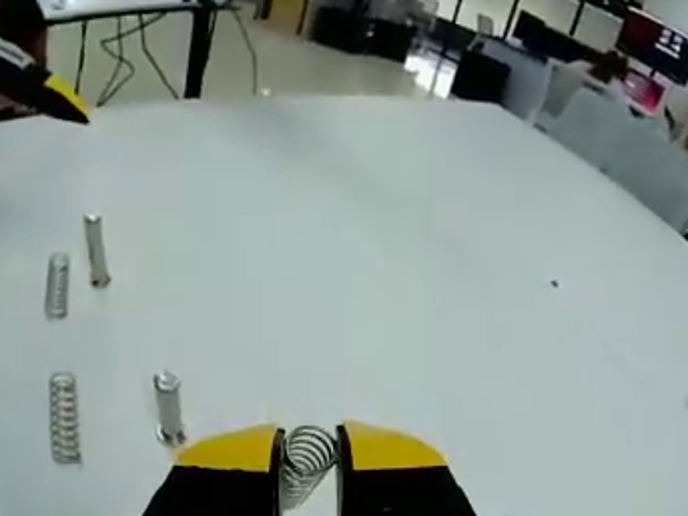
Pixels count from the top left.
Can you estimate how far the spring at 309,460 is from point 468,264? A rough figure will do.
0.33m

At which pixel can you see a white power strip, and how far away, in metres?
can't see any white power strip

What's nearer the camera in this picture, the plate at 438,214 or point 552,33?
plate not found

